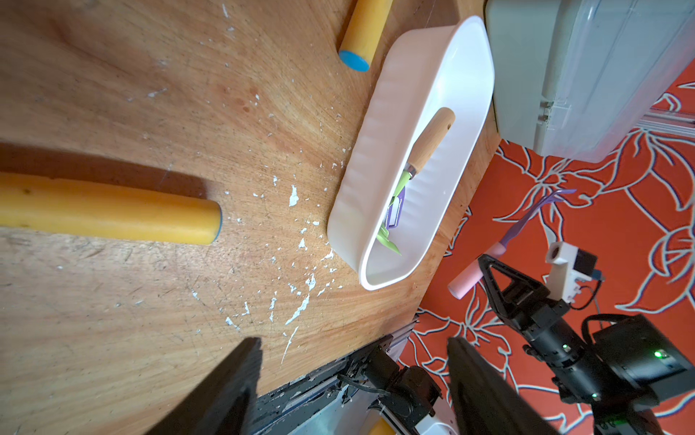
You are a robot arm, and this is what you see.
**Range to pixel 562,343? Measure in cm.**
32.8 cm.

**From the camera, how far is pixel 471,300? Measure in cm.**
73.0 cm.

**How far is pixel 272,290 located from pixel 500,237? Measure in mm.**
710 mm.

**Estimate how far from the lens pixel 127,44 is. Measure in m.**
0.106 m.

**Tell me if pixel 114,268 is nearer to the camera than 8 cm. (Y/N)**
N.

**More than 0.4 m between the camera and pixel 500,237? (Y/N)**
Y.

